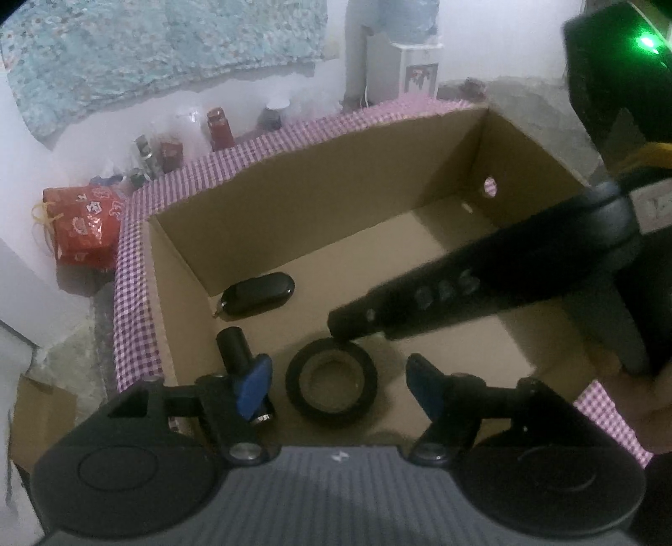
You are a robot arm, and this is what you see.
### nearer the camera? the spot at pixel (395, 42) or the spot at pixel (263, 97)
The spot at pixel (395, 42).

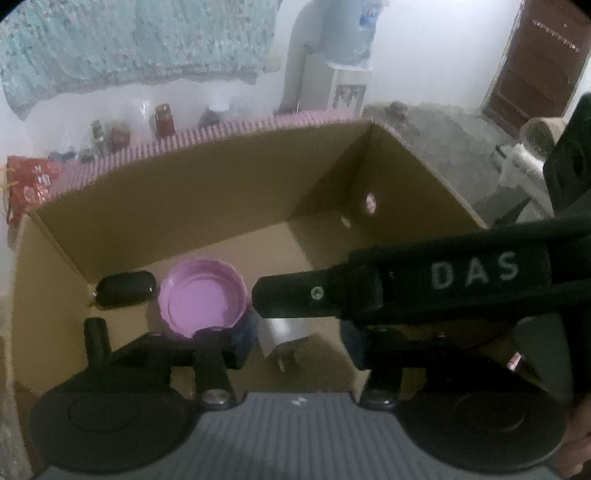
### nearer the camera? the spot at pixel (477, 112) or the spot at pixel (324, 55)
The spot at pixel (324, 55).

